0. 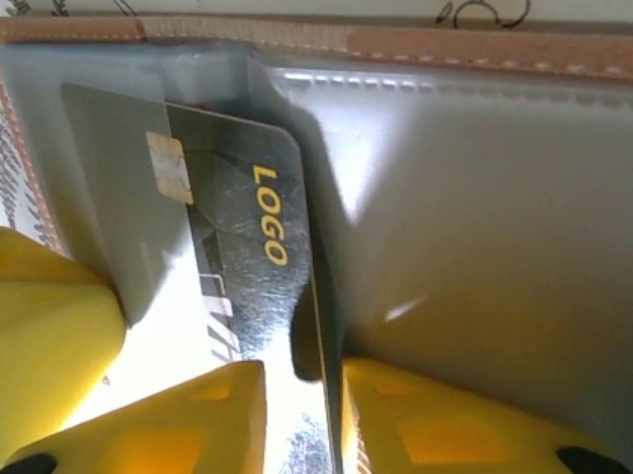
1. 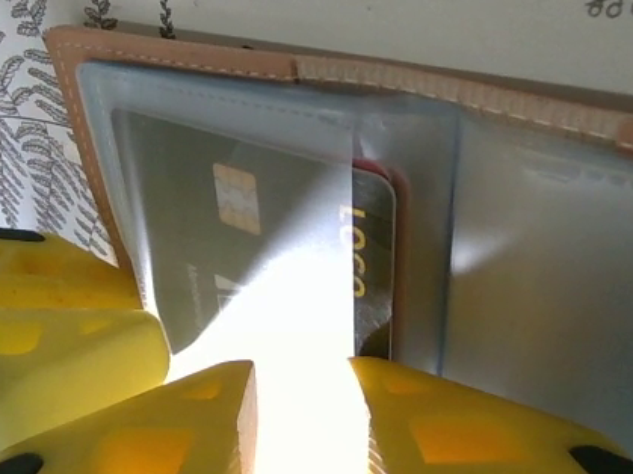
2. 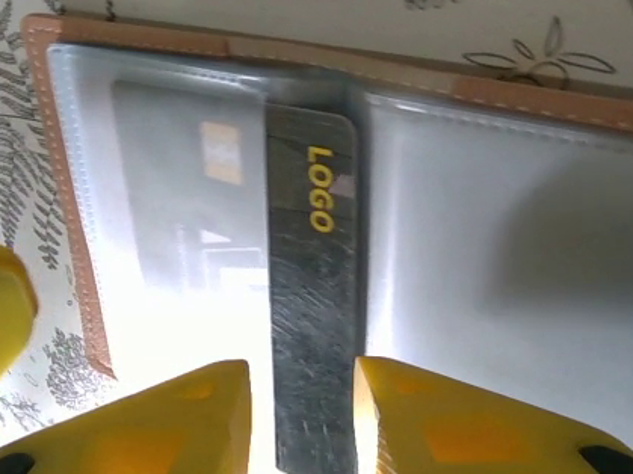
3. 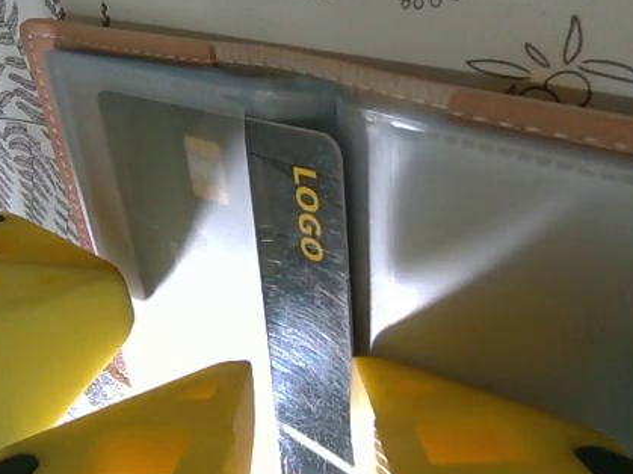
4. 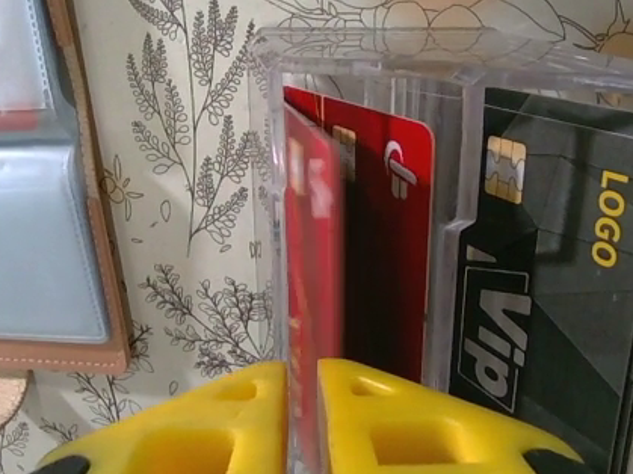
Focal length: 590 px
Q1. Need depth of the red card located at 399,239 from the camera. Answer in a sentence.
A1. The distance between the camera and the red card located at 399,239 comes out to 11.0 centimetres.

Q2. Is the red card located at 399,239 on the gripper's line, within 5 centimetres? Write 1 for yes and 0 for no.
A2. 1

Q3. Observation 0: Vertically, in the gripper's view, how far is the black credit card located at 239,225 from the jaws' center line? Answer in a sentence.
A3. Aligning the fingers with the black credit card located at 239,225, as seen in the wrist camera, takes a vertical move of 2.5 centimetres up.

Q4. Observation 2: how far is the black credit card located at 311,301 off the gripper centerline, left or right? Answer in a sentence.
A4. For the fingers to line up with the black credit card located at 311,301, the hand should shift 0.2 centimetres right.

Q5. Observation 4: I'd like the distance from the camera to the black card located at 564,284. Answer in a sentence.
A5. The range from the camera to the black card located at 564,284 is 9.7 centimetres.

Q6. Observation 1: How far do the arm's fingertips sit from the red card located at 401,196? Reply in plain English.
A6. Distance from the fingertips to the red card located at 401,196: 3.4 centimetres.

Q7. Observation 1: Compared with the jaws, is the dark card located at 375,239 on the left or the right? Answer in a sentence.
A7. The lateral correction needed for the dark card located at 375,239 is to the right.

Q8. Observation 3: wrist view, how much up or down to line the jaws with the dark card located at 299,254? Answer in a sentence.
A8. For the arm to point straight at the dark card located at 299,254, its up/down shift in the gripper's own frame is 1.4 centimetres up.

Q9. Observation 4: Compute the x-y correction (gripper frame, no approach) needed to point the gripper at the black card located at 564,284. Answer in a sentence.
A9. To aim the arm at the black card located at 564,284, jog it 4.3 centimetres right and 1.2 centimetres up.

